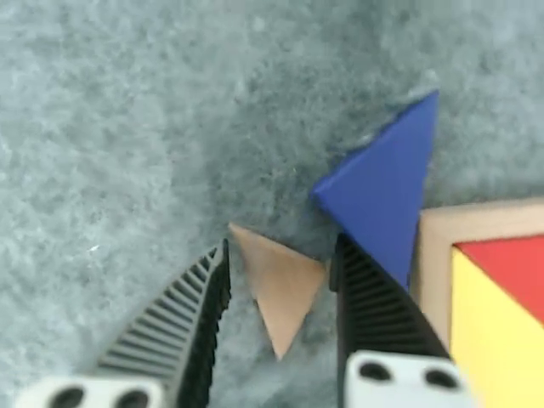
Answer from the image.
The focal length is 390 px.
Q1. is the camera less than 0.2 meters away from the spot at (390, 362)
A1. Yes

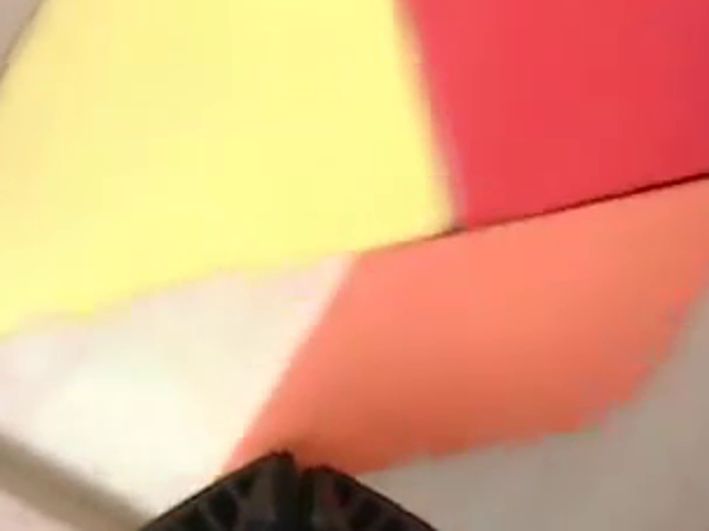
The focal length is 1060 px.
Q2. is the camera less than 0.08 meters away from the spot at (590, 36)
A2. No

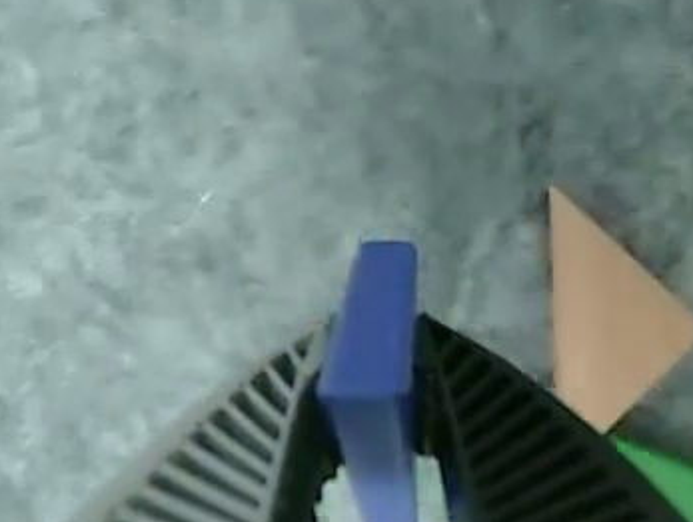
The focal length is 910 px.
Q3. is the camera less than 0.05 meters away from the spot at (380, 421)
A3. No

